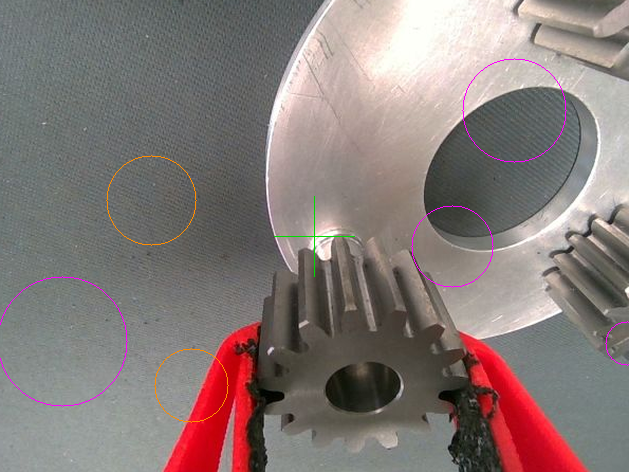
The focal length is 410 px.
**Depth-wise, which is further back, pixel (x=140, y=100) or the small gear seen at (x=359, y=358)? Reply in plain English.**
The farther one is pixel (x=140, y=100).

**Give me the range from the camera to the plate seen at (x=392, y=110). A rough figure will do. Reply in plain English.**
It's roughly 11 centimetres from the lens.

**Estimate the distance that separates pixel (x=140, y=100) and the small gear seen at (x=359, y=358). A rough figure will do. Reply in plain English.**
It comes to 8 centimetres.

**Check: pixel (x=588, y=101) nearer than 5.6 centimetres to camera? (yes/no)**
No.

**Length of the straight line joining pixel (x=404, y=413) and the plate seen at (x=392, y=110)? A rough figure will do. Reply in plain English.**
Approximately 7 centimetres.

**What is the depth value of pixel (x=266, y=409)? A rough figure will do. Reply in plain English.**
Around 8 centimetres.

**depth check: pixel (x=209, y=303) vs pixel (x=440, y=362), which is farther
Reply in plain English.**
pixel (x=209, y=303)

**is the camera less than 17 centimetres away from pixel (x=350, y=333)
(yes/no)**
Yes.

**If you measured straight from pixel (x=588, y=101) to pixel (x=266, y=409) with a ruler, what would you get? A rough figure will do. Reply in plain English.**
About 11 centimetres apart.

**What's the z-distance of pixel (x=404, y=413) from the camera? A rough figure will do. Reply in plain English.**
Around 8 centimetres.

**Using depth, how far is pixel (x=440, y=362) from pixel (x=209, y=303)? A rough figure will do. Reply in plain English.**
Around 9 centimetres, point to point.

